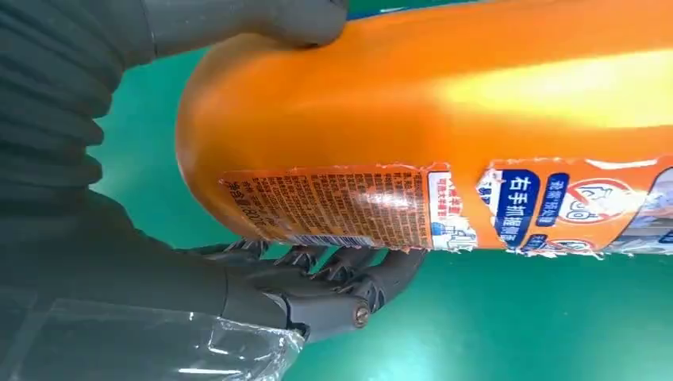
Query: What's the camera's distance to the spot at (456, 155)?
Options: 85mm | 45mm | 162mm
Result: 85mm
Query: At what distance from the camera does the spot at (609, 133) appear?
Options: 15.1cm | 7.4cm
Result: 7.4cm
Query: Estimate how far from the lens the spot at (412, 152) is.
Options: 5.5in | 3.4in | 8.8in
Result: 3.4in
